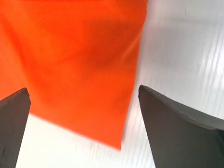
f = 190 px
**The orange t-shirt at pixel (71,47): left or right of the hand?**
Going by the photo, left.

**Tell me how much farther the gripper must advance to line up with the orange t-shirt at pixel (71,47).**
Roughly 8.8 centimeters.

